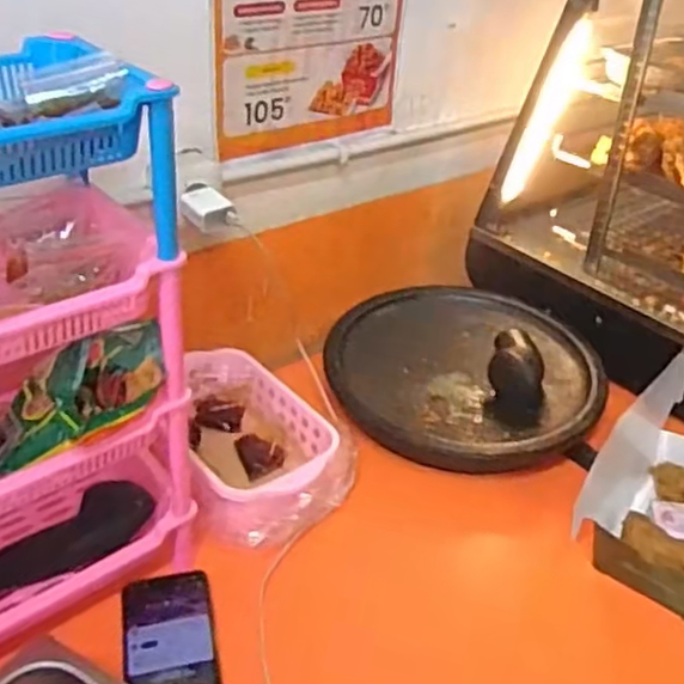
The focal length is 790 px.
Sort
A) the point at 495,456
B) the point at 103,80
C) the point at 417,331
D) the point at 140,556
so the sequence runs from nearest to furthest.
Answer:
the point at 103,80
the point at 140,556
the point at 495,456
the point at 417,331

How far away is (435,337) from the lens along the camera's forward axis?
1065 mm

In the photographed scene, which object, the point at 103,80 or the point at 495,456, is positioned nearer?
the point at 103,80

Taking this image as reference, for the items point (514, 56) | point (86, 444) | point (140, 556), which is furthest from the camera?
point (514, 56)

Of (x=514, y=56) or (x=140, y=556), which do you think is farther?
(x=514, y=56)

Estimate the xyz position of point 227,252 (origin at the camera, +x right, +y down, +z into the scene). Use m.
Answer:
(-0.153, -0.123, 1.051)

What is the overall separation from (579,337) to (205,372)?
495mm

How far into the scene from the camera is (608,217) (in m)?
0.997

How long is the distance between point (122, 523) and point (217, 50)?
540 mm

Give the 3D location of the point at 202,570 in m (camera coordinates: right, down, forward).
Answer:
(-0.133, 0.214, 0.789)

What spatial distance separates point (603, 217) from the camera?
1.004 m

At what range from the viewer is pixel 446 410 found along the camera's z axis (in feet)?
3.144

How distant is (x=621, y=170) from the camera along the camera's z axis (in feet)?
3.175

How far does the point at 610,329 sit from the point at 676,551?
1.144 feet

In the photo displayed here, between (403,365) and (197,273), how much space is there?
294 millimetres

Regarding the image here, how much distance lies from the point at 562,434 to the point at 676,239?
39.0 centimetres

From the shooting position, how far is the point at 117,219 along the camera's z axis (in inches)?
27.93

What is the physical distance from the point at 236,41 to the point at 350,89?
20.3 cm

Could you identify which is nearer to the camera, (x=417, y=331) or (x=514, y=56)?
(x=417, y=331)

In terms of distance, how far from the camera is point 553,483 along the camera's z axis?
2.951 feet

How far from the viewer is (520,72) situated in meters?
1.231

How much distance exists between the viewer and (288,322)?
1.201 m

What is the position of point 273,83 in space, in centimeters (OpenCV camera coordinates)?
(-8.9, -33.7, 98.5)
